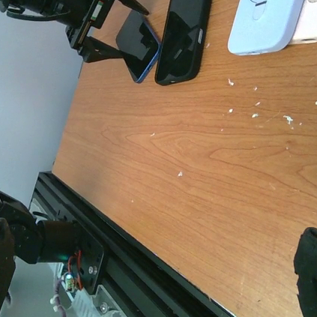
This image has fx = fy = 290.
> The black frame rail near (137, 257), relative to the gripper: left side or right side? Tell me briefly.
The black frame rail near (137, 257)? left.
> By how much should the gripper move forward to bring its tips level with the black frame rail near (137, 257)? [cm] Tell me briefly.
Approximately 18.1 cm.
